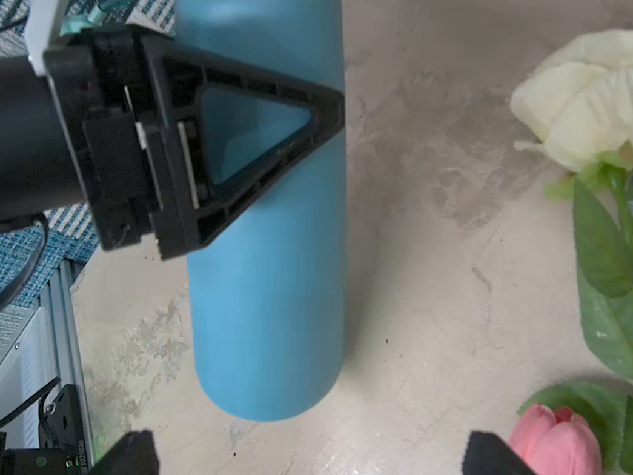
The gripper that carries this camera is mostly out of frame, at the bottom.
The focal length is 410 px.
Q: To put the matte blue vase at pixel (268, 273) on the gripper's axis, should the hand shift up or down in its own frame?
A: down
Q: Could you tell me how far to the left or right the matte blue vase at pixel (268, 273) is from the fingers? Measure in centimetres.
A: 2.1 centimetres to the left
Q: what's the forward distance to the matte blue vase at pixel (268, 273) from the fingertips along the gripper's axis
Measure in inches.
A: 4.2 inches
